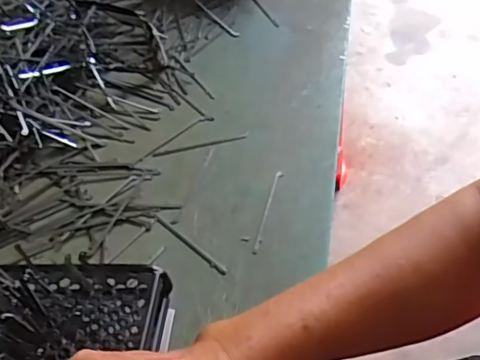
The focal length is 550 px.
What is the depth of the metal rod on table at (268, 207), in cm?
56.4
